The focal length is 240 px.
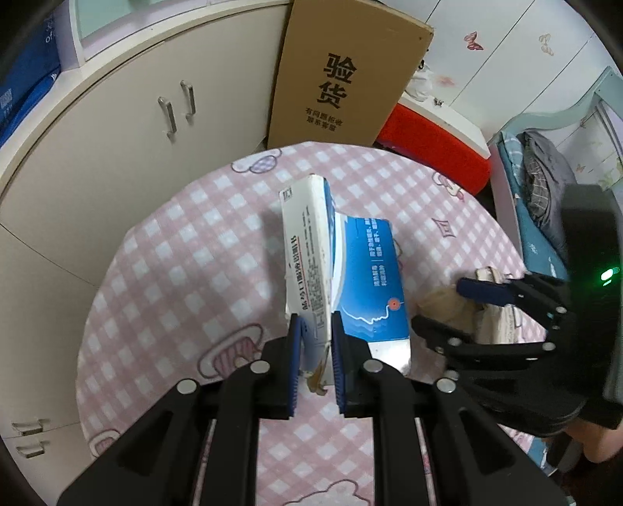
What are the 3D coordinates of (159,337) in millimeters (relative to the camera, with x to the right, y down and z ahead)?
(-108, 55, 137)

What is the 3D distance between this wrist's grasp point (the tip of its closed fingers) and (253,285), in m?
0.058

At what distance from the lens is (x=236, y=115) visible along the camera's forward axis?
651 millimetres

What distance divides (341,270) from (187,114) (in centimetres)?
52.4

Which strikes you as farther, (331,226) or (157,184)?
(157,184)

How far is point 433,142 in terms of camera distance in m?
1.057

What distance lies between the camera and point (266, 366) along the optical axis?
3.13 inches

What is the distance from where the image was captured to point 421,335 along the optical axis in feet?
0.519

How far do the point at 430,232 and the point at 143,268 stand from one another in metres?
0.262

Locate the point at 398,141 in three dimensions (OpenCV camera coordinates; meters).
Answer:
(0.470, -0.652, 1.145)

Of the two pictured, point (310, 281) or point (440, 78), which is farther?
point (440, 78)

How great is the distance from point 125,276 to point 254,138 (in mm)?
939

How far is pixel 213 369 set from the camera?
5.51 inches

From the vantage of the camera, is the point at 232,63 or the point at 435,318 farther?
the point at 232,63

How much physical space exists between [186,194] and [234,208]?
0.154 ft

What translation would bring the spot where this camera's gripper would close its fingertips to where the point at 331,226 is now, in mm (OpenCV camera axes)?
(10, -53, 2)

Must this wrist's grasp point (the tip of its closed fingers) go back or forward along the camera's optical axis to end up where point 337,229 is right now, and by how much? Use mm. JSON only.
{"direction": "forward", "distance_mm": 32}

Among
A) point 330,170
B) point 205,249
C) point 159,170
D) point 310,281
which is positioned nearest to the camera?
point 310,281

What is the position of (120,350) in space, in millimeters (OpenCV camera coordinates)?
(-142, 66, 125)

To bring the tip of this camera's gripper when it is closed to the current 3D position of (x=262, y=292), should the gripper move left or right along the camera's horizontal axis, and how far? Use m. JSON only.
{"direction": "left", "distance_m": 0.036}

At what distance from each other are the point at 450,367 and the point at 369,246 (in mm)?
99

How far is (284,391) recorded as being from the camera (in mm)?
71

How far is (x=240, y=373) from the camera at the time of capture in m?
0.075

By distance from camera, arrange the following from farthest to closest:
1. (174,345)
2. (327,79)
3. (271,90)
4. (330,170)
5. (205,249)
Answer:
(271,90)
(327,79)
(330,170)
(205,249)
(174,345)

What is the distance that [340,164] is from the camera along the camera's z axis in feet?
0.737

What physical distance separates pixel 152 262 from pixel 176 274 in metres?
0.024

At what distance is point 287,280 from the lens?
0.133 m
